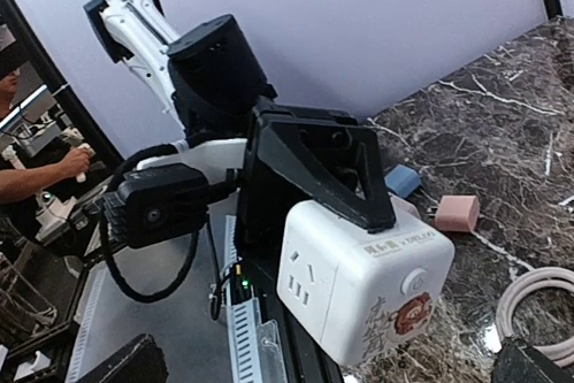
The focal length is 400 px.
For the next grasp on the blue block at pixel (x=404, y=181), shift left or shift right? right
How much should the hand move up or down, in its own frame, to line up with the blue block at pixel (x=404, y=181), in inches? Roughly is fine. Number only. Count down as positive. 6
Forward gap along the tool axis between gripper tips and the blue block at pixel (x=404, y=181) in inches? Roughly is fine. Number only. 16
